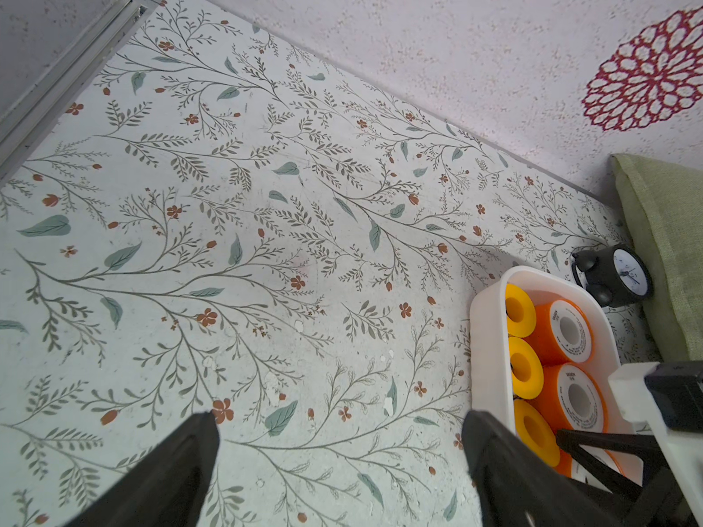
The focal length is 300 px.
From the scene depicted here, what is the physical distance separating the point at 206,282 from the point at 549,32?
1.707ft

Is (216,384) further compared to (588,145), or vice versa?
(588,145)

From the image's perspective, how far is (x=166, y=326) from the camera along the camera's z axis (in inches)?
9.89

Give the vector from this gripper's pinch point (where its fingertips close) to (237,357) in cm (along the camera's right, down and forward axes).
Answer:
(-10.0, 2.8, 16.5)

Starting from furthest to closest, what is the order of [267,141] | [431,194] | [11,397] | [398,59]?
[398,59] → [431,194] → [267,141] → [11,397]

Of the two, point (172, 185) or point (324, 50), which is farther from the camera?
point (324, 50)

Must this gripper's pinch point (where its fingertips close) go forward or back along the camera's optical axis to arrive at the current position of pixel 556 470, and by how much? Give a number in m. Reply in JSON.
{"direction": "back", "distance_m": 0.021}

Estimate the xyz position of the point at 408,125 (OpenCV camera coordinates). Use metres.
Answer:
(0.086, -0.196, 0.445)

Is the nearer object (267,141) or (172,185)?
(172,185)

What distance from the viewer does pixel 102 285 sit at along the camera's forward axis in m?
0.25

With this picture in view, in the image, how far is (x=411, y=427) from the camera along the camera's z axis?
0.29 m

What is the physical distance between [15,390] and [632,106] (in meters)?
0.79

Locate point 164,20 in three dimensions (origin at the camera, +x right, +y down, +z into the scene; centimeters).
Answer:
(-23.3, -28.3, 36.2)

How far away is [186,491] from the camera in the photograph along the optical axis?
81 millimetres

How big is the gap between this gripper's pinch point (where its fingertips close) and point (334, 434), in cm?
19.4

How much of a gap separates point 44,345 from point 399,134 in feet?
1.43

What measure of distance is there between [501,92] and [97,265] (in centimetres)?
56.7

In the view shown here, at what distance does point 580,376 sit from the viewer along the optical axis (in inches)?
12.79

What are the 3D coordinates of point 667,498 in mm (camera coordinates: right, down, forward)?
(218, 151, 207)

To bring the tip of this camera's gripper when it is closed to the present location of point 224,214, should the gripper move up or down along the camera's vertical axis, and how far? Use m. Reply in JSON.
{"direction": "up", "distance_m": 0.097}

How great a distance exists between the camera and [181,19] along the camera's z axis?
0.37 metres

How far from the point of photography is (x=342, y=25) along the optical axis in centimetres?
42.2

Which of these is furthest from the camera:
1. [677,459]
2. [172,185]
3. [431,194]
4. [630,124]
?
[630,124]

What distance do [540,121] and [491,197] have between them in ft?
0.58

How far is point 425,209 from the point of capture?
0.40 m

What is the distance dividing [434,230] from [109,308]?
34.9 centimetres

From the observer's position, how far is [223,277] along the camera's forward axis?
28.0 centimetres
